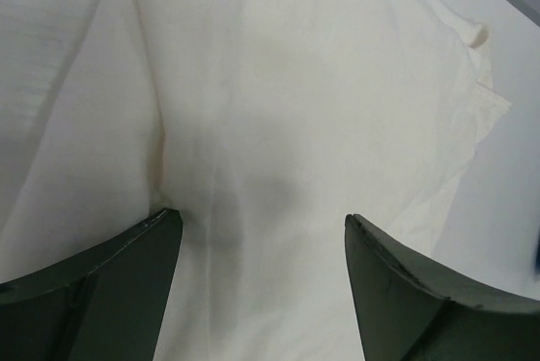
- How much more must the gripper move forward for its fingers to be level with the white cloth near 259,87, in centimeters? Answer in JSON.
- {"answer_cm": 5.6}
